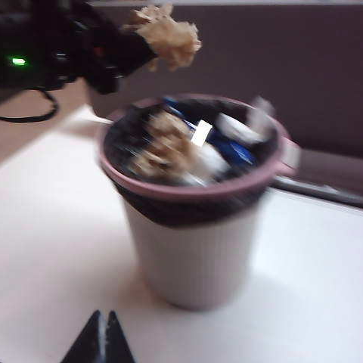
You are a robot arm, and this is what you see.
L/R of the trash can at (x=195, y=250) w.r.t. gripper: Right.
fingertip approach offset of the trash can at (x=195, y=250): 10.8 inches.
